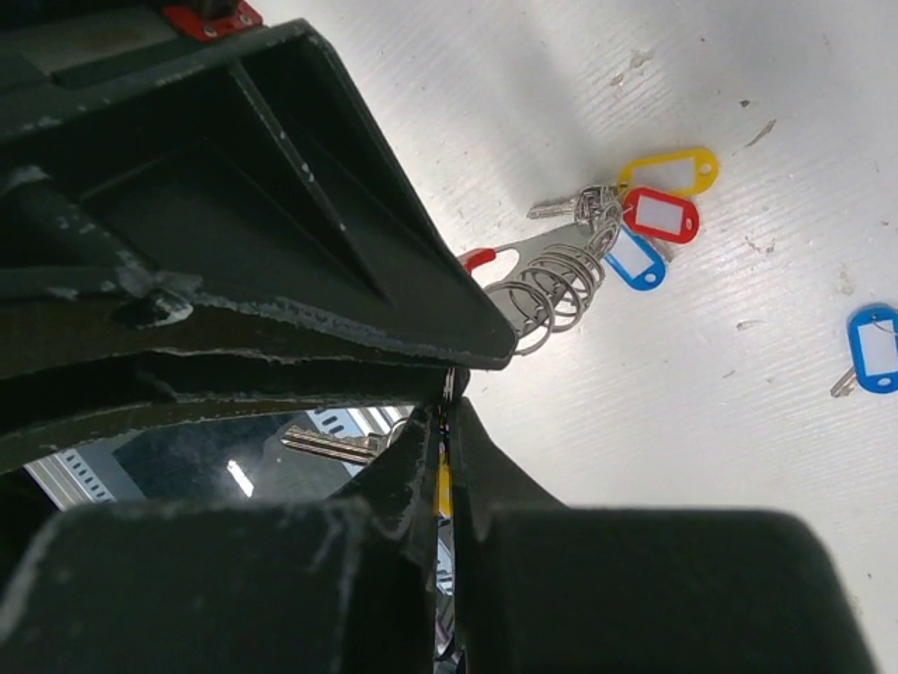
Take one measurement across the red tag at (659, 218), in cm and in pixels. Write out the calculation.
Physical span: about 2.3 cm
Edge pixels: (655, 238), (666, 194)
Span in pixels = sqrt((666 - 655)^2 + (238 - 194)^2) = 45 px
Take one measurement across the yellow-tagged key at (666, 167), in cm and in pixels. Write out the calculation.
Physical span: about 1.9 cm
Edge pixels: (664, 155), (671, 192)
Span in pixels = sqrt((671 - 664)^2 + (192 - 155)^2) = 38 px
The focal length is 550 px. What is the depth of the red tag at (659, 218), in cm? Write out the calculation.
Distance from the camera = focal length * physical span / span in pixels = 550 * 2.3 / 45 = 28.1 cm
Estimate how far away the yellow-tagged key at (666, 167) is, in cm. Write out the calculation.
Distance from the camera = focal length * physical span / span in pixels = 550 * 1.9 / 38 = 27.5 cm
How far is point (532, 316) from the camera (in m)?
0.154
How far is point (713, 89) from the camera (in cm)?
25.6
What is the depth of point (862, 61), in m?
0.233
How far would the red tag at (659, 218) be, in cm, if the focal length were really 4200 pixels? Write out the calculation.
Distance from the camera = focal length * physical span / span in pixels = 4200 * 2.3 / 45 = 214.7 cm
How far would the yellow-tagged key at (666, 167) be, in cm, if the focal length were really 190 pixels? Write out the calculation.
Distance from the camera = focal length * physical span / span in pixels = 190 * 1.9 / 38 = 9.5 cm
